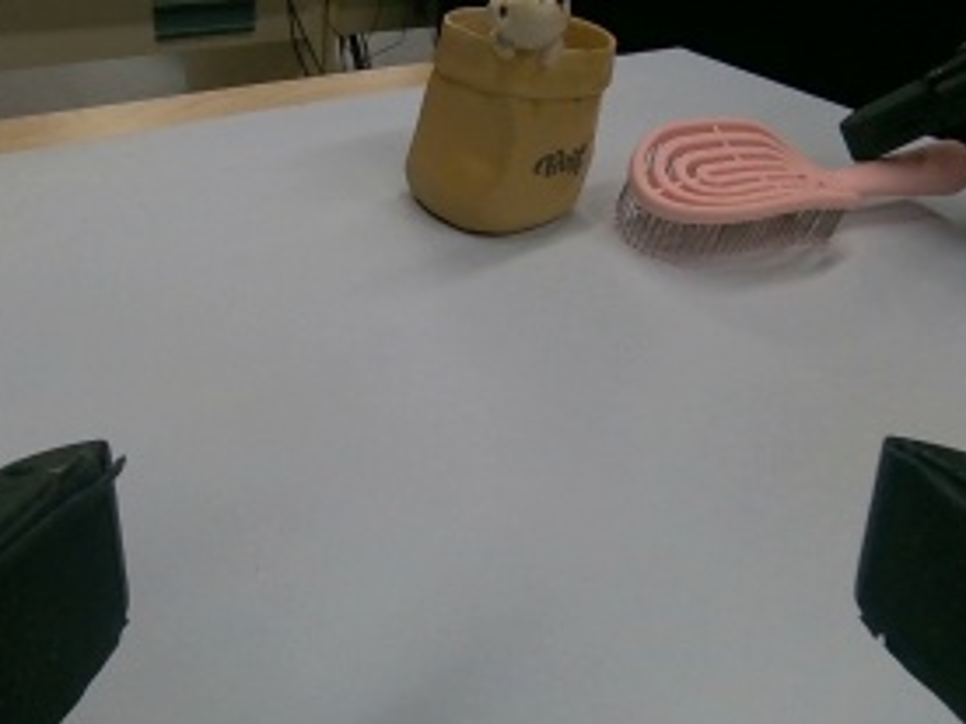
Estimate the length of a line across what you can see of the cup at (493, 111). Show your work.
Real size: about 7.4 cm
Edges: (426, 94), (592, 136)
Apparent size = sqrt((592 - 426)^2 + (136 - 94)^2) = 171 px
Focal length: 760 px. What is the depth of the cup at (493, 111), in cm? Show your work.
Distance = focal length * real size / apparent size = 760 * 7.4 / 171 = 32.9 cm
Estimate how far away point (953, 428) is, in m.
0.265
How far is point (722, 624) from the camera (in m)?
0.188
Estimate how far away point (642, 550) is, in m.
0.204
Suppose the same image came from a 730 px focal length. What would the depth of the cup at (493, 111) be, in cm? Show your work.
Distance = focal length * real size / apparent size = 730 * 7.4 / 171 = 31.6 cm
